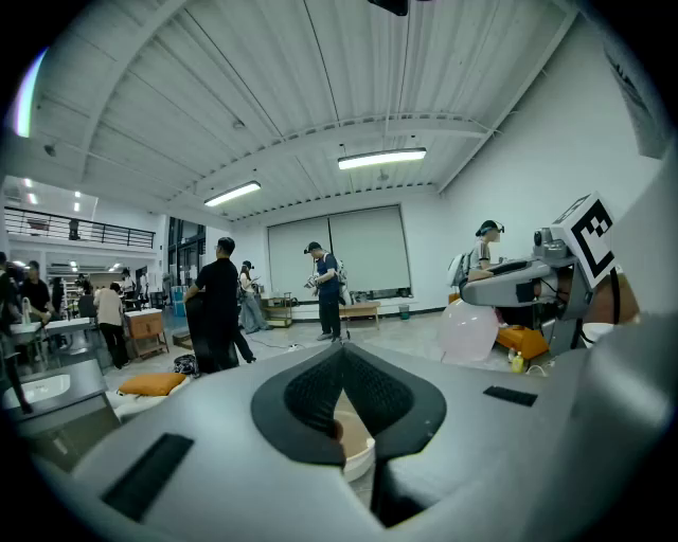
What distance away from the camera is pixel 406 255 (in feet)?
11.899

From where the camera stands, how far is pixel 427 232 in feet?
11.076

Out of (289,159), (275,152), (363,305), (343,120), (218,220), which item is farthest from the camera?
(218,220)

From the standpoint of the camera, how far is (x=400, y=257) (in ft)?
11.967

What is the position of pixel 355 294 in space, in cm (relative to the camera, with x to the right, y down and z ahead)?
(38.8, 64.7, 365.3)

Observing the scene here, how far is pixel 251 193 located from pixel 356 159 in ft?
7.772

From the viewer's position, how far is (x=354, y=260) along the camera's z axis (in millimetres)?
3836

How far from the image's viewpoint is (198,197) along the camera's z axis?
2435 mm

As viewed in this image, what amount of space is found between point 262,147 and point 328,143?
3.073ft

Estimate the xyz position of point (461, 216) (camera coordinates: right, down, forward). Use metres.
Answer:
(2.648, -1.100, 2.843)

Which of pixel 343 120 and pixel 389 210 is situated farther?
pixel 389 210

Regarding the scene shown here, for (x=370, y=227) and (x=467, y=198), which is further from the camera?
(x=370, y=227)

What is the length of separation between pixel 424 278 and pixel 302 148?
344.3 centimetres

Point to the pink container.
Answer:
(468,330)

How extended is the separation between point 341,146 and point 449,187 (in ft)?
8.847

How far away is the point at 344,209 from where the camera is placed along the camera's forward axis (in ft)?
12.175

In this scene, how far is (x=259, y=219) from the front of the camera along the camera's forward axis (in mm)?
4082

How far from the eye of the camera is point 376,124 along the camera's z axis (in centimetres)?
156.3
